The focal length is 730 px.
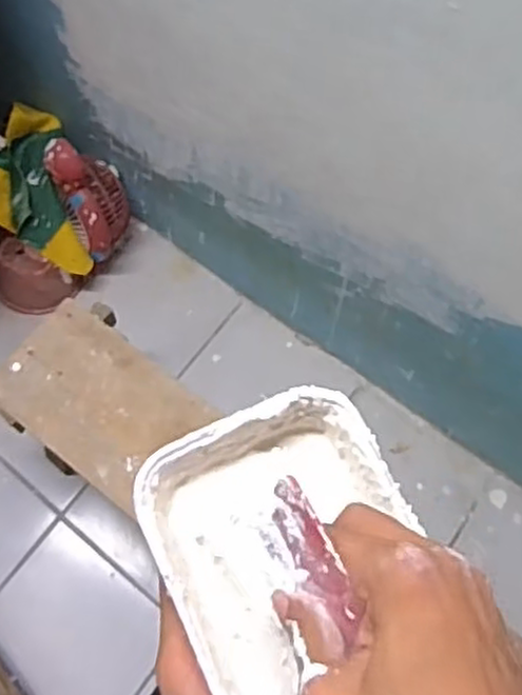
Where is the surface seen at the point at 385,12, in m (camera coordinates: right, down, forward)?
(0.126, -0.343, 0.708)

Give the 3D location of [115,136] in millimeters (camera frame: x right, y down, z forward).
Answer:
(-276, -401, 1322)

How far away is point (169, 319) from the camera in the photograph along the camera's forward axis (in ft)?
4.935

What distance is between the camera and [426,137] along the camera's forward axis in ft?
2.721

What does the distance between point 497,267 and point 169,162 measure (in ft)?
1.973

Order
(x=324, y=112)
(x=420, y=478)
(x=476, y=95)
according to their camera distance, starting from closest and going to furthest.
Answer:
(x=476, y=95) < (x=324, y=112) < (x=420, y=478)

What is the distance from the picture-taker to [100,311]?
3.963 feet

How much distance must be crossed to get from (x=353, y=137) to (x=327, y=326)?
518 millimetres

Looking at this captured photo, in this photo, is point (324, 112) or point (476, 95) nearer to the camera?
point (476, 95)

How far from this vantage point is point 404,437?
4.747 feet

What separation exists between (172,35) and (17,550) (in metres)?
0.953

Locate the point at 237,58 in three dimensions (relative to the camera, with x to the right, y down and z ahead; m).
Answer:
(-0.031, -0.371, 0.889)

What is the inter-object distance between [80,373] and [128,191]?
0.564 metres

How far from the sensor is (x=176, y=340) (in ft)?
4.950

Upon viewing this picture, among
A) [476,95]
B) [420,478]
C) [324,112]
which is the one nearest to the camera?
[476,95]

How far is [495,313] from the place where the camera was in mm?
1025

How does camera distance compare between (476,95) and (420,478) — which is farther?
(420,478)

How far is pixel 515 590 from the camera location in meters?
1.372

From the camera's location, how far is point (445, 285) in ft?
3.435

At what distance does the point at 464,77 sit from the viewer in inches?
28.18

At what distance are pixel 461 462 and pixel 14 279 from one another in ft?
3.057
